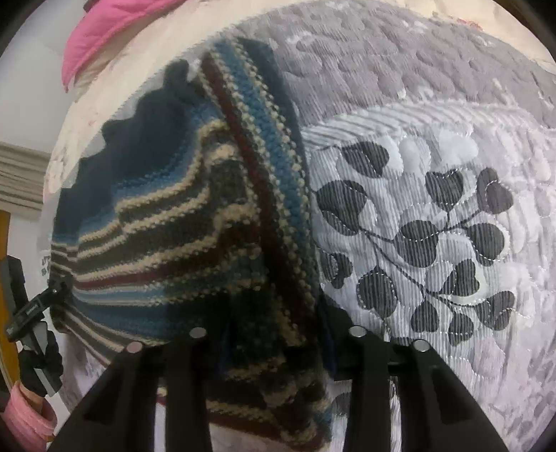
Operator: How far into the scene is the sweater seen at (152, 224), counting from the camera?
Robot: ~147 mm
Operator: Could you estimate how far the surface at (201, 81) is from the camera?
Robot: ~123 mm
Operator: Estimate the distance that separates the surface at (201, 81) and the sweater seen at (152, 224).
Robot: ~111 mm
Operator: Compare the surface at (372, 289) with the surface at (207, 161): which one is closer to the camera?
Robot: the surface at (372, 289)
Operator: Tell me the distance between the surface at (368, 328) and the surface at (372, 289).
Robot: ~22 mm
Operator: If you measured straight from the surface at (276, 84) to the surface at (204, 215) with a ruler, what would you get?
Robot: ~96 mm
